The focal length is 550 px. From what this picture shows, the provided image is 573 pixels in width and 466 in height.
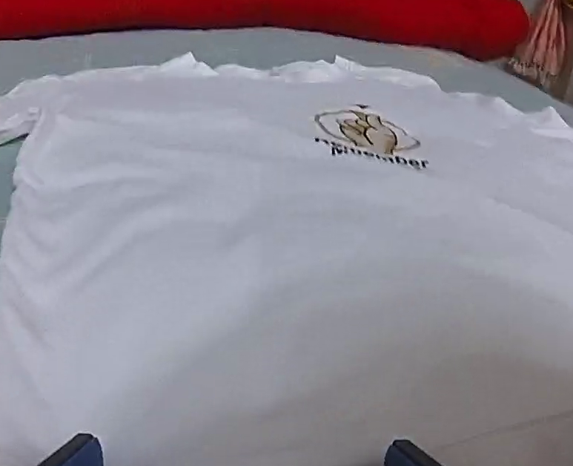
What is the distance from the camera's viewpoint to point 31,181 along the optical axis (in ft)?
0.850

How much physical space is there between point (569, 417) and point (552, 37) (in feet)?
7.295

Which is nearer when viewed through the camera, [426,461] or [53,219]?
[426,461]

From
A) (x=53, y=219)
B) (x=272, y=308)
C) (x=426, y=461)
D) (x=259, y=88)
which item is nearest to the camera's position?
(x=426, y=461)

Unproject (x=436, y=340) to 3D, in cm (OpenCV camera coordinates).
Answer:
(5.6, 3.9, 19.8)

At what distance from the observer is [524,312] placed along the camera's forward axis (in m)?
0.224

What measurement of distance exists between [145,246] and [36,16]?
625 millimetres

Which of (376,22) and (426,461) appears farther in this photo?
(376,22)

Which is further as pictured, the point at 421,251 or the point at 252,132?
the point at 252,132

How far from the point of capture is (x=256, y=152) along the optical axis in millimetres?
326

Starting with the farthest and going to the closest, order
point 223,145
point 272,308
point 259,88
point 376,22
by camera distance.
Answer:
point 376,22, point 259,88, point 223,145, point 272,308

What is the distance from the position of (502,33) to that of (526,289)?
927 mm

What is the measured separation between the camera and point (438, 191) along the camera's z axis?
1.030 feet

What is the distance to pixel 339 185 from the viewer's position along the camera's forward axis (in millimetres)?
299

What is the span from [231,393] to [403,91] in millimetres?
449

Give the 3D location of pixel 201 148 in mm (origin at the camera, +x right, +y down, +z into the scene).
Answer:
(-49, -51, 322)

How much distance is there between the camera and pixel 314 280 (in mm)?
217

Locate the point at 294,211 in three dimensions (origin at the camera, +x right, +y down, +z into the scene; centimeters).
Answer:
(0.4, -1.1, 26.6)

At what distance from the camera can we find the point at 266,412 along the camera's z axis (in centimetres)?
15.5

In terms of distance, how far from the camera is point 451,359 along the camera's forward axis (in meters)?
0.190

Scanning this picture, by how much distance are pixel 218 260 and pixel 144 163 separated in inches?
3.97

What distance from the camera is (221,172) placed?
0.296 metres

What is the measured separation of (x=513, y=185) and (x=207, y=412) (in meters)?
0.283
